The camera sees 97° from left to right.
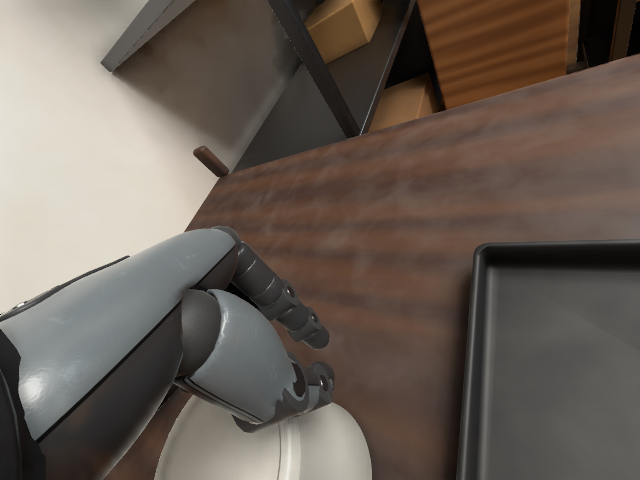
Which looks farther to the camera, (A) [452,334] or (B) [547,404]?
(A) [452,334]

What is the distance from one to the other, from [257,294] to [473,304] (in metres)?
0.142

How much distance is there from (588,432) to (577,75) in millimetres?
325

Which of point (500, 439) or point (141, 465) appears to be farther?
point (141, 465)

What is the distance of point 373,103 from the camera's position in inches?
29.74

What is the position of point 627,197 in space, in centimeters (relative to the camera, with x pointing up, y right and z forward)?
(3.0, 22.0, 20.3)

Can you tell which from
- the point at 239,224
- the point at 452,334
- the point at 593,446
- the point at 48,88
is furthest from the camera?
the point at 48,88

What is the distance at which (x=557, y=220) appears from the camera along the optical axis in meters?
0.219

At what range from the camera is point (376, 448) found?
0.197 m

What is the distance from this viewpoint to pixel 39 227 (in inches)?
24.08

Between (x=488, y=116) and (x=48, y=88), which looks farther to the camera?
(x=48, y=88)

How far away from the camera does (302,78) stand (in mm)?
1189

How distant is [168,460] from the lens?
163mm

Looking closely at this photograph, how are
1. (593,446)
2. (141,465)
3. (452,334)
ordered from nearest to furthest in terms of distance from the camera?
(593,446), (452,334), (141,465)

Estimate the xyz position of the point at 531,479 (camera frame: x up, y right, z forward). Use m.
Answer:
(-0.126, 0.111, 0.149)

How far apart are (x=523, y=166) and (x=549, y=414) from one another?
203mm

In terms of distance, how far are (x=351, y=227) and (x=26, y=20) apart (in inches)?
33.55

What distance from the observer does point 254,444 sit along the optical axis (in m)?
0.140

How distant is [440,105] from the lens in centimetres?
132.1

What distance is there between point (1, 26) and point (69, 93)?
14.1 cm

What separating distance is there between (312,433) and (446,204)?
23.1 cm

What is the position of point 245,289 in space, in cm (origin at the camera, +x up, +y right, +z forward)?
(-2.5, -3.7, 14.2)

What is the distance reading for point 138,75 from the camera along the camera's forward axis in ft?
2.549
